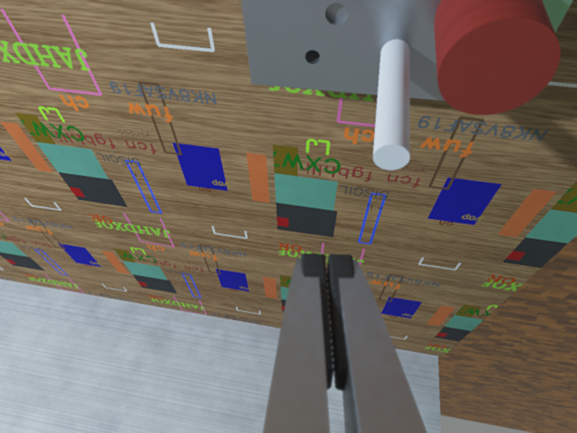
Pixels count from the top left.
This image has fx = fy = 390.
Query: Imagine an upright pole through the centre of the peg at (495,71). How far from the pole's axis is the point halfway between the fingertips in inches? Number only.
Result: 2
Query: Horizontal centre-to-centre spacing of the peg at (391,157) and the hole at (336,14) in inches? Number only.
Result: 1
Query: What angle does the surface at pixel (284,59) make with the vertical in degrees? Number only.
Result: 90
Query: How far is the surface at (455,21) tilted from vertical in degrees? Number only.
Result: 0
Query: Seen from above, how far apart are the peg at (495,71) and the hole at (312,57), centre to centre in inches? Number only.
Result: 3
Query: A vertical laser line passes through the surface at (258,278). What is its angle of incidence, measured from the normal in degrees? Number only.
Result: 0
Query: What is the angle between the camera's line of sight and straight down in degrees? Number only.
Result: 55
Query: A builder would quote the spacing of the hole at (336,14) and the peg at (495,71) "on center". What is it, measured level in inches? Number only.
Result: 2
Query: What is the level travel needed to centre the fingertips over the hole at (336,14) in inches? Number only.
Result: 1
